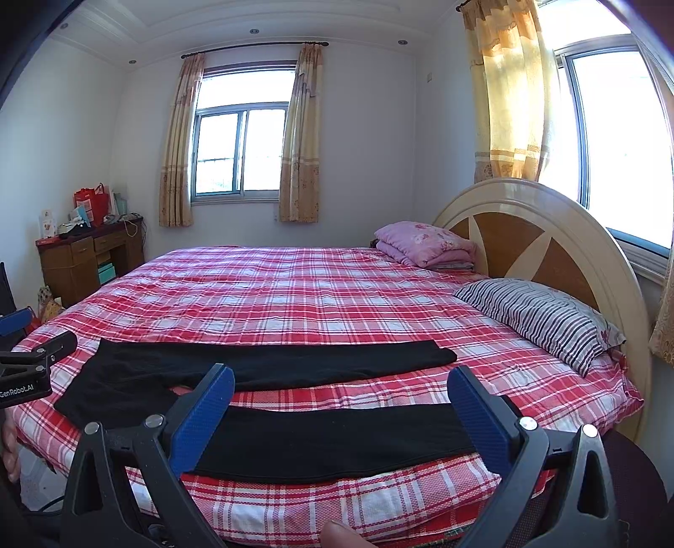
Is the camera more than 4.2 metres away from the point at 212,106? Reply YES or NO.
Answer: NO
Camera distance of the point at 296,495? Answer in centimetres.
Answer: approx. 22.5 centimetres
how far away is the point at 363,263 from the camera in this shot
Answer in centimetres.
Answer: approx. 131.8 centimetres
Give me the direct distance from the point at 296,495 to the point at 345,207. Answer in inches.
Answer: approx. 91.1 inches
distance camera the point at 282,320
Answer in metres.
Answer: approx. 0.667 metres
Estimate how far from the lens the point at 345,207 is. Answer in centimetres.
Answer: approx. 231.4 centimetres
